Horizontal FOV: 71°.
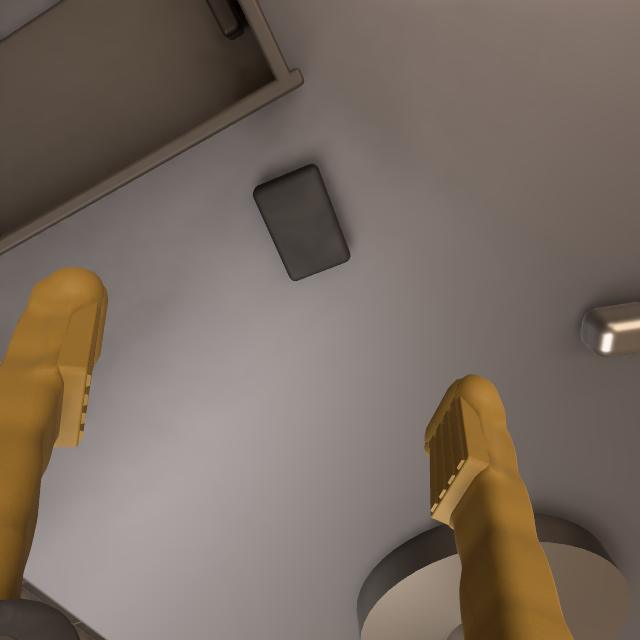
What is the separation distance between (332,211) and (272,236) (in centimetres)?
3.8

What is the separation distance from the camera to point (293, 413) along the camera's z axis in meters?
0.336

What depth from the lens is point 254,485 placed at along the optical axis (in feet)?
1.208

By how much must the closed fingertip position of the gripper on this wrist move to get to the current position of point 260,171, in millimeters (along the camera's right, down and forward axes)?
(-23, -99, 121)

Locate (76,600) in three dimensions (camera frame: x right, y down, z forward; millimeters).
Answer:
(-233, 268, 425)

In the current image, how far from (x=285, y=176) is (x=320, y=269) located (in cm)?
5.7

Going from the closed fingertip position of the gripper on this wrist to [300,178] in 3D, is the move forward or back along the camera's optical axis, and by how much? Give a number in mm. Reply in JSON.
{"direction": "forward", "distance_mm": 109}

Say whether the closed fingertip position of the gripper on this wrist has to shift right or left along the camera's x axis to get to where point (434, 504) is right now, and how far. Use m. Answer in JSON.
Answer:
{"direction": "right", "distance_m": 0.040}

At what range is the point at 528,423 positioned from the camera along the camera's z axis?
0.352 meters

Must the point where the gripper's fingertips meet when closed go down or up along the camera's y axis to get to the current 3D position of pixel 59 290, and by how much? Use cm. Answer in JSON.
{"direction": "up", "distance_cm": 2.0}

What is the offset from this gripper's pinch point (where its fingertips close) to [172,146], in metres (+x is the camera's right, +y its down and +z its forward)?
(-0.054, -0.090, 0.062)

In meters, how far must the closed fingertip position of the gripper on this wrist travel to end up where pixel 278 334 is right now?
0.171

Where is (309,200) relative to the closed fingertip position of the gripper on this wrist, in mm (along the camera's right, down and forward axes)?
(5, -80, 115)

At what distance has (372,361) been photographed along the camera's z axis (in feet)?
1.045

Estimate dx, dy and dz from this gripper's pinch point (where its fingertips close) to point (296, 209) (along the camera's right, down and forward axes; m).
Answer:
(-0.002, -0.076, 0.117)

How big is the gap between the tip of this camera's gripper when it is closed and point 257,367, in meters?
0.185

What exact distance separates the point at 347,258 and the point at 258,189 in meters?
0.065

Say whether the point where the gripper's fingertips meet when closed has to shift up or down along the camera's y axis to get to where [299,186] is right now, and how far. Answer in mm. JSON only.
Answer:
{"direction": "up", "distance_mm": 87}

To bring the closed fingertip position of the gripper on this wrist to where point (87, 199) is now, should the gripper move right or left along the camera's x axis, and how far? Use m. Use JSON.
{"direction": "left", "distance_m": 0.096}

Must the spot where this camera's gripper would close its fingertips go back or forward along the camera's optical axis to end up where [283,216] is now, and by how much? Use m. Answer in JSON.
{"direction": "forward", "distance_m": 0.118}
